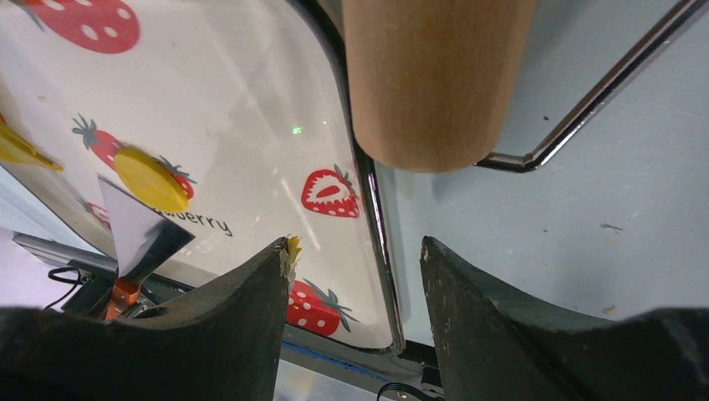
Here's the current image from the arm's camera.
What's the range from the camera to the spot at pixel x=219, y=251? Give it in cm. 28.8 cm.
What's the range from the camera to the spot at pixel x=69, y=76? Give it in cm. 19.4 cm.
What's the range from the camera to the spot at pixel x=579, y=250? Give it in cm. 13.9 cm.
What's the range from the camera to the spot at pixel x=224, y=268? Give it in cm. 31.0 cm.
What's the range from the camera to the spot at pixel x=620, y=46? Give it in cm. 8.7 cm.
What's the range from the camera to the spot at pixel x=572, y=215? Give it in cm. 12.9 cm.
